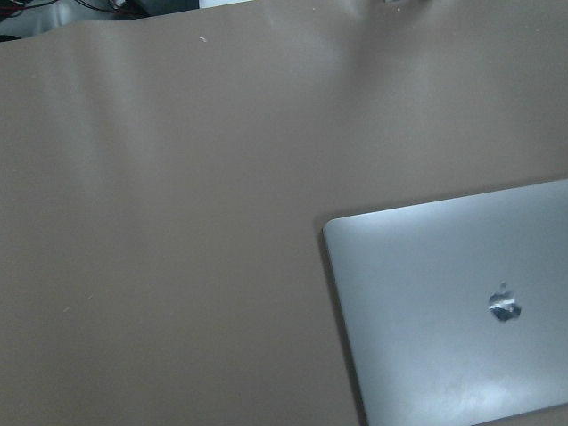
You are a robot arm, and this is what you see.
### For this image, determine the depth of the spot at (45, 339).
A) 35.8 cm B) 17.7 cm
A

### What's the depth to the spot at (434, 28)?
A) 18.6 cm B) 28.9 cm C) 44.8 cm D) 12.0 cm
C

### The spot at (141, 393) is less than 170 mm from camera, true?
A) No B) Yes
A

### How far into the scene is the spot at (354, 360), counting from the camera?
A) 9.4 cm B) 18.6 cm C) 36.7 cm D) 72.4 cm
C

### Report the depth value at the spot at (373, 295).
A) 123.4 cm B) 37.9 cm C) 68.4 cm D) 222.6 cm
B

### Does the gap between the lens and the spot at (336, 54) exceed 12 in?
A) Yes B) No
A

